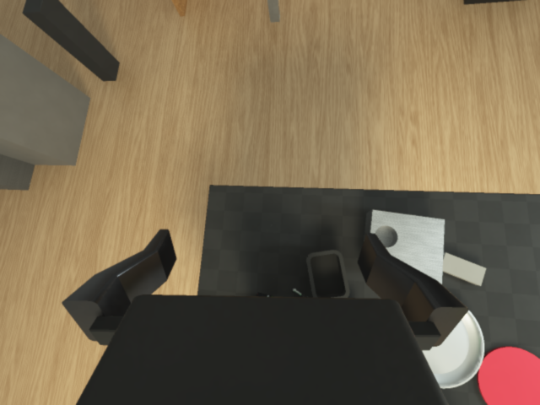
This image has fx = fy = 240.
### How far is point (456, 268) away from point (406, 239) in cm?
10

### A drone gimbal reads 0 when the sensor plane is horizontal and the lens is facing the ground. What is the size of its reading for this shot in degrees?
13

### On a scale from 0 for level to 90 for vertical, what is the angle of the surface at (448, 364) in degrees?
0

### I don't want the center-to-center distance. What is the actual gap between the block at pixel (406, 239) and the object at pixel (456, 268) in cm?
1

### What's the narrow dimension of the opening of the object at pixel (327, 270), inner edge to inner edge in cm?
5

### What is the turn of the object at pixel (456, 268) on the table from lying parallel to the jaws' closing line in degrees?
22

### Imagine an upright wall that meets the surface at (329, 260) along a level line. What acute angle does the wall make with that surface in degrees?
90

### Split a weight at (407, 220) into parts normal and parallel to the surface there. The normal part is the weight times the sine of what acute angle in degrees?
90

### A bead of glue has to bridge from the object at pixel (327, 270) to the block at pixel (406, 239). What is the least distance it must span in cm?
3

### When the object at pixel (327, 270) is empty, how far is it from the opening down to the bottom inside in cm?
3

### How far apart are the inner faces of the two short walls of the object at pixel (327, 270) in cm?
7

